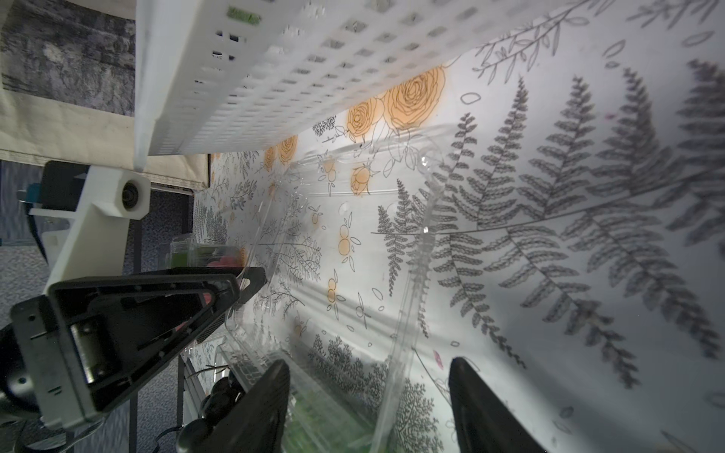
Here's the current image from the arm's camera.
- vertical TCP jog to the white perforated basket located at <247, 70> in wrist frame: Up by 95mm.
- forward gripper travel left to the white perforated basket located at <247, 70>: 54mm.
- the white perforated basket located at <247, 70> left-right offset from the jaws: Left by 48mm.
- the leaf located at <613, 51> depth along approach from the jaw tips: 33mm.
- the leaf located at <613, 51> left or right of hand: Right.
